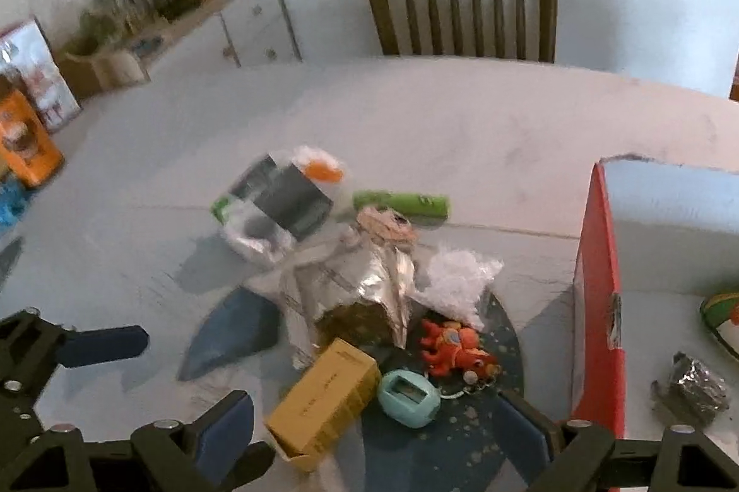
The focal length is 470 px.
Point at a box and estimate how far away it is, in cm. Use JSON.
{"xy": [337, 387], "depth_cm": 25.5}
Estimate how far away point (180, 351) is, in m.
0.334
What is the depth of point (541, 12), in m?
0.878
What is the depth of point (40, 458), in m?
0.065
